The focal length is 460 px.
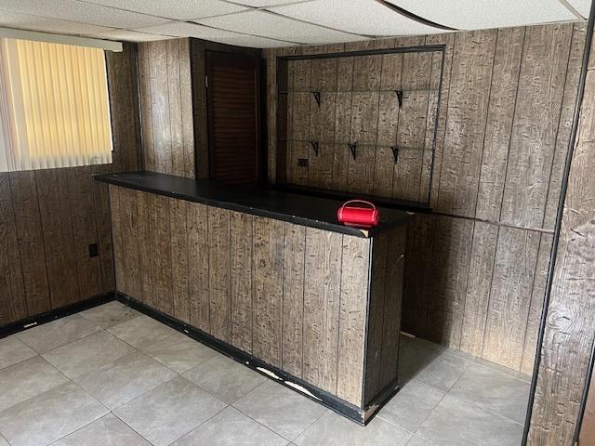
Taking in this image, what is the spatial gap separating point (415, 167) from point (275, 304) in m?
1.40

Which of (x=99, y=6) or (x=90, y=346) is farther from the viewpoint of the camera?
(x=90, y=346)

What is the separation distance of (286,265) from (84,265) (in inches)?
77.6

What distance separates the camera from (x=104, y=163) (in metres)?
3.65

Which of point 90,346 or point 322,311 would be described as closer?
point 322,311

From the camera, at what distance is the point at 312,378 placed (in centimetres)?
266

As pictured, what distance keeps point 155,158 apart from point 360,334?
2.34 m

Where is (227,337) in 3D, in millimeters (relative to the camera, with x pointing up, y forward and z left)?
(-774, 3086, 473)

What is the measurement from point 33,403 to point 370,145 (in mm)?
2733

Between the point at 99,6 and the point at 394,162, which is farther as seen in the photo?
the point at 394,162

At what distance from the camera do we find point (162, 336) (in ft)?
10.9

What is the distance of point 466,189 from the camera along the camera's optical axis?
298 centimetres

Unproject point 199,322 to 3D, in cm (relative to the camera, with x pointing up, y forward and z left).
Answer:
(-71, 325, 70)

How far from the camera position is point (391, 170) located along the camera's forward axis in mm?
3367

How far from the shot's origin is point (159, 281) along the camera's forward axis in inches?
137

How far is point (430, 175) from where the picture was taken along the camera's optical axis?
313 cm

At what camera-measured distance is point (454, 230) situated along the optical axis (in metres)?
3.08

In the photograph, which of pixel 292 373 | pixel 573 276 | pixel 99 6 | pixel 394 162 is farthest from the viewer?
pixel 394 162

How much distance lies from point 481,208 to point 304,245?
1.24 meters

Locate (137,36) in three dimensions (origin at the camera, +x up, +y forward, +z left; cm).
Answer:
(133, 327, 115)

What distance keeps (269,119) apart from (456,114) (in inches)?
64.5

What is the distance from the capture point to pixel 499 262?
9.61 ft

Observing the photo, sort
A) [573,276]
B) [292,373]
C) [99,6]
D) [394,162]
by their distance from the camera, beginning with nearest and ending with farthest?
1. [573,276]
2. [99,6]
3. [292,373]
4. [394,162]
